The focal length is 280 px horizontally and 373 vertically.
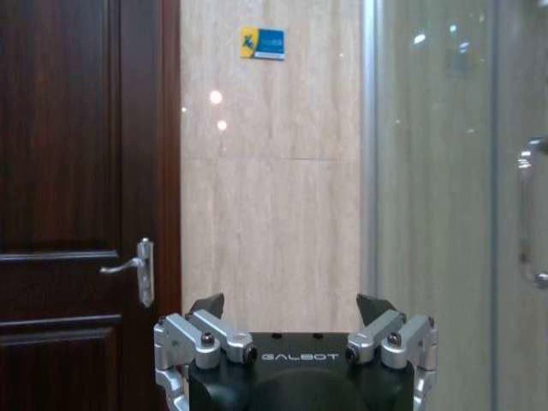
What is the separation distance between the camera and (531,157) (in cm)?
39.2

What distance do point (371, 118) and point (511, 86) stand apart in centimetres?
38.9

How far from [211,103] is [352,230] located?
0.479m

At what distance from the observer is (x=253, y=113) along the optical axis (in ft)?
2.547

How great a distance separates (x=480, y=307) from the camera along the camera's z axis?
18.27 inches

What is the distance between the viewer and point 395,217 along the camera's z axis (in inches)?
30.47

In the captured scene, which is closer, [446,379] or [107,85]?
[446,379]

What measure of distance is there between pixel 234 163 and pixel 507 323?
62.1 cm

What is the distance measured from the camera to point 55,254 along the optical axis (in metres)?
0.786

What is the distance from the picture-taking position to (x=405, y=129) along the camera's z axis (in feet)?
2.478

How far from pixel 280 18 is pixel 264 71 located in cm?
12.5

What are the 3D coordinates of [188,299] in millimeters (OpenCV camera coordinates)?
(-234, 180, 748)

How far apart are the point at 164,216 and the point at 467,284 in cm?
67.0

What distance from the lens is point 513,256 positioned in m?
0.413

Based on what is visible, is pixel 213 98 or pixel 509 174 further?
pixel 213 98

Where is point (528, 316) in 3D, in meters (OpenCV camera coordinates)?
(0.366, 0.116, 0.406)

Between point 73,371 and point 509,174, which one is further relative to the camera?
point 73,371

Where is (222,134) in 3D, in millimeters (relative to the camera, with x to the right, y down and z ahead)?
(-147, -152, 763)

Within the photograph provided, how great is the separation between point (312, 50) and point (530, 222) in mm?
600

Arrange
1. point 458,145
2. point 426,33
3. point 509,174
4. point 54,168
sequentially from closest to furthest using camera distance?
point 509,174, point 458,145, point 426,33, point 54,168

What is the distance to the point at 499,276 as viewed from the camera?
17.12 inches

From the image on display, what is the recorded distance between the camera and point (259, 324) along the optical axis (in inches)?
30.62

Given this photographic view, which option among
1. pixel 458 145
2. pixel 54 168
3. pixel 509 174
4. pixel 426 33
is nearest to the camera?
pixel 509 174
